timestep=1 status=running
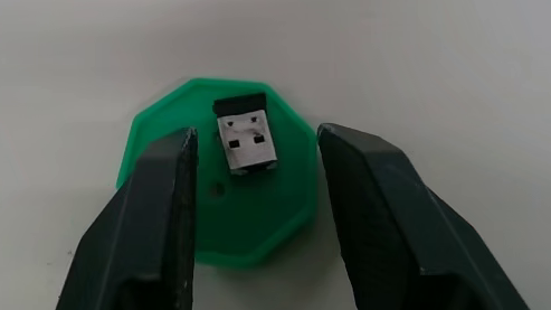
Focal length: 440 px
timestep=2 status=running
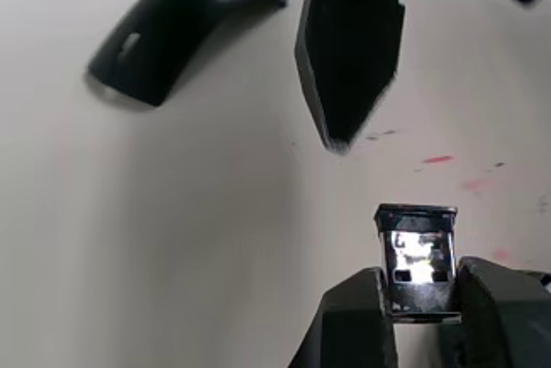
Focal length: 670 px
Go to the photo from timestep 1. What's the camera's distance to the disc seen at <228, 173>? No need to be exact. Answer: approx. 4 inches
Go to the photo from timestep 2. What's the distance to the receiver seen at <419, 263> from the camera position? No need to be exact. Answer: approx. 4 inches
